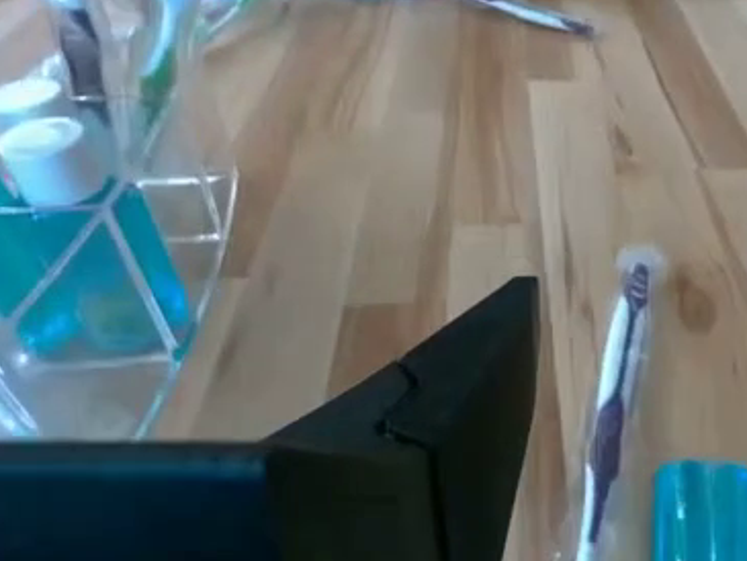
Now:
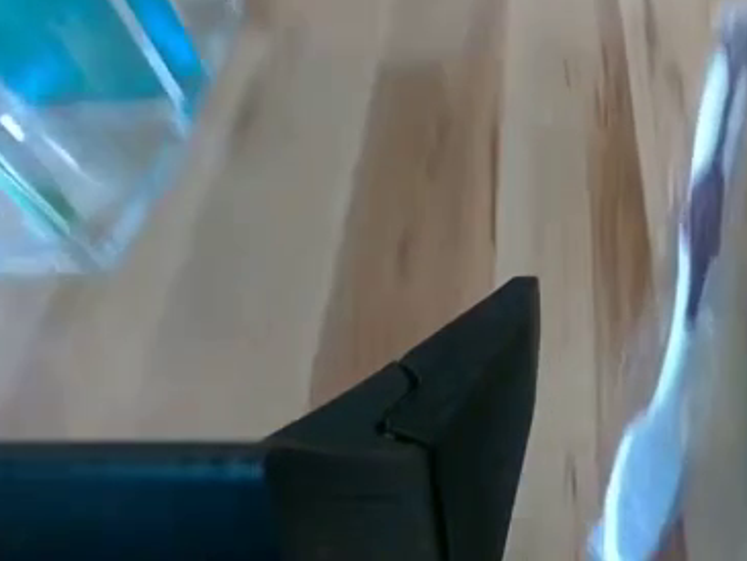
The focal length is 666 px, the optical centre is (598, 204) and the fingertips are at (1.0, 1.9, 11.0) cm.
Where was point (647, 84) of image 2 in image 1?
[565, 319]
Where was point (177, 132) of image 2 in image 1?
[168, 377]
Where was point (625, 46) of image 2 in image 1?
[547, 284]
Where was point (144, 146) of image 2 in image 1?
[139, 392]
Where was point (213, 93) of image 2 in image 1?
[199, 337]
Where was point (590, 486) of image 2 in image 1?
out of view
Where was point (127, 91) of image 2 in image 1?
[127, 348]
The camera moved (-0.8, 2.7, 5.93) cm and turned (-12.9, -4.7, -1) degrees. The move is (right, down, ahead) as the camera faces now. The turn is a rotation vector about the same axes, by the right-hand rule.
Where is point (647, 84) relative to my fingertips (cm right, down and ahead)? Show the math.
Match in image 1: (565, 319)
Lens distortion: small
With the camera's turn undone = (565, 319) rotated by (12.9, 4.7, 1) degrees = (619, 168)
Parallax in y = 168 - 84 = 84 px
Pixels from centre = 168 - 204 = -36 px
Depth = (focal length * move down - pixels from centre * move ahead) / parallax = (666 * 2.7 - (-36) * 5.93) / 84 = (1798.2 - (-213.48)) / 84 = 2011.68 / 84 = 23.9 cm
Right of the camera = (x - centre x) * depth / focal length = (647 - 598) * 23.9 / 666 = 1.8 cm
Down from the camera = (y - centre y) * depth / focal length = (84 - 204) * 23.9 / 666 = -4.3 cm
Offset = (right, down, depth) - fingertips = (1.8, -4.3, 23.9) - (1.0, 1.9, 11.0) = (0.8, -6.2, 12.9) cm
If I closed now, would that point be between the fingertips? no
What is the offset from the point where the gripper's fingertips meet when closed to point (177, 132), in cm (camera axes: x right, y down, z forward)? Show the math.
Match in image 1: (168, 377)
Lens distortion: small
With the camera's turn undone = (168, 377) rotated by (12.9, 4.7, 1) degrees = (251, 213)
Parallax in y = 213 - 132 = 81 px
Pixels from centre = 213 - 204 = 9 px
Depth = (focal length * move down - pixels from centre * move ahead) / parallax = (666 * 2.7 - 9 * 5.93) / 81 = (1798.2 - 53.37) / 81 = 1744.83 / 81 = 21.5 cm
Right of the camera ~ -13.7 cm
Down from the camera ~ -2.4 cm
Offset = (right, down, depth) - fingertips = (-13.7, -2.4, 21.5) - (1.0, 1.9, 11.0) = (-14.7, -4.3, 10.5) cm
If I closed now, would that point be between the fingertips? no
